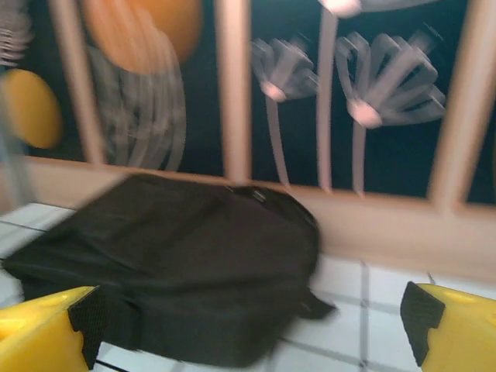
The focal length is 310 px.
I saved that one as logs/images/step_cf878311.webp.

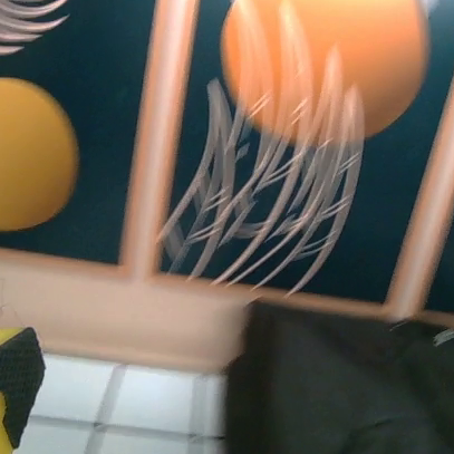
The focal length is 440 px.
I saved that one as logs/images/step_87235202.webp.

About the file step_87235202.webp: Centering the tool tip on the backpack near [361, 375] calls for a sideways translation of 11 centimetres right.
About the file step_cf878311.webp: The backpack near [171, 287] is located 25 centimetres from the end effector's fingertips.
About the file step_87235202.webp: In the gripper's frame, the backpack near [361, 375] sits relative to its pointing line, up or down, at 27 centimetres down.
